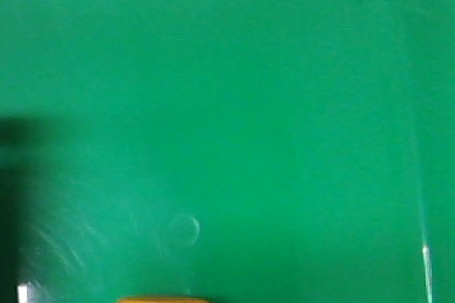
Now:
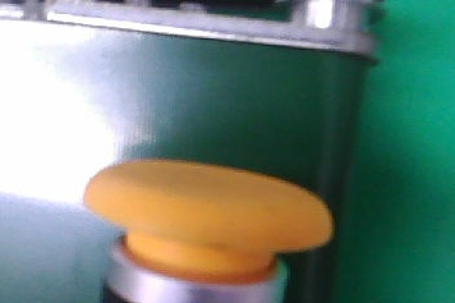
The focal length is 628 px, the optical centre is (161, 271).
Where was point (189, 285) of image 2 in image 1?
moved
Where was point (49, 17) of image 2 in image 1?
out of view
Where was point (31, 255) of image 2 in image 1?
out of view
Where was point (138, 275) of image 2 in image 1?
moved
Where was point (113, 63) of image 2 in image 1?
out of view
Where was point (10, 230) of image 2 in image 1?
out of view
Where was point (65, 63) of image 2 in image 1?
out of view
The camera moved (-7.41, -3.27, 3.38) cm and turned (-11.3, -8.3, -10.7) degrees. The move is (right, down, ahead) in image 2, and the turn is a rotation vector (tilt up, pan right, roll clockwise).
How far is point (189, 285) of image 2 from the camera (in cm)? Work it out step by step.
In image 1: it moved, so can't triangulate
Depth by eye ≈ 9.0 cm
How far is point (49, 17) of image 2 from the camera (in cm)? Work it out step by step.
In image 1: out of view, so can't triangulate
Depth by eye ≈ 15.7 cm
